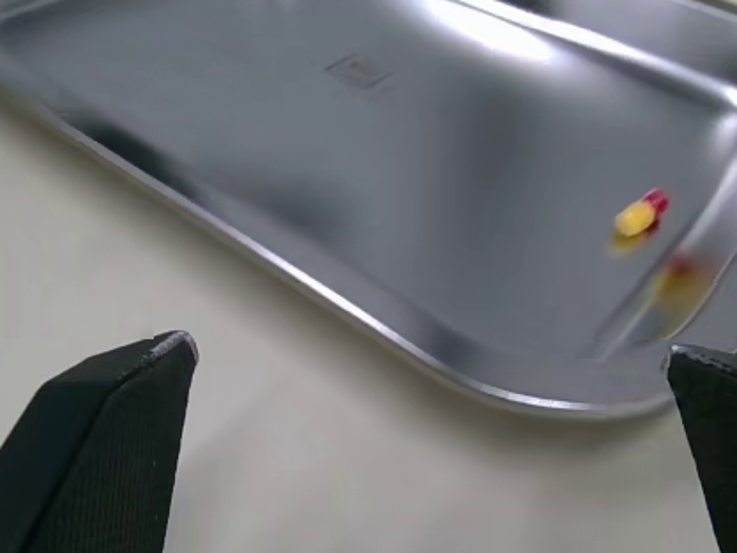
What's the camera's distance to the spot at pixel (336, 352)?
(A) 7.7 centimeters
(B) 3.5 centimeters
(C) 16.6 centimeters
C
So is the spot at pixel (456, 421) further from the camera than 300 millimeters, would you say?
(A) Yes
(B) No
B
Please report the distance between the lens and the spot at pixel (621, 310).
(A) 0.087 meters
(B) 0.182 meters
B
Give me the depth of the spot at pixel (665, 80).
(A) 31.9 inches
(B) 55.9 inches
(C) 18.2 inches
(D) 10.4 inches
D
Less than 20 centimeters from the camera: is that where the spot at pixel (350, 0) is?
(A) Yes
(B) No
B
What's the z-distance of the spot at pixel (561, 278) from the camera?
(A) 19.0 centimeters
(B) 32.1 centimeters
A
